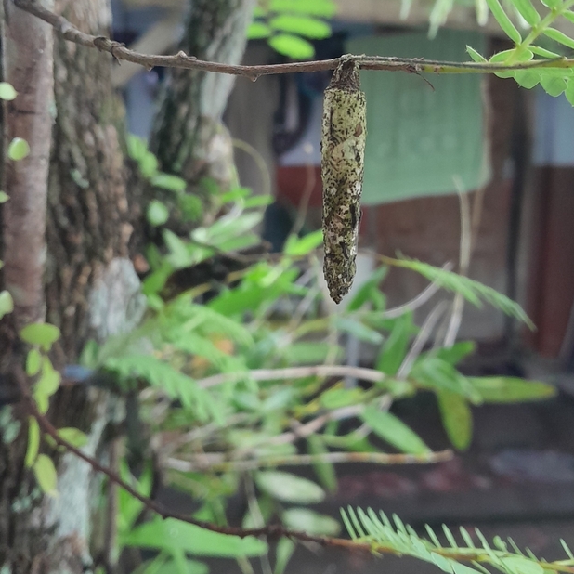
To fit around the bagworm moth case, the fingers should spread 9 millimeters.
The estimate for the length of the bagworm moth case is 55 millimeters.
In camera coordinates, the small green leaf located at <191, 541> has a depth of 337 millimeters.
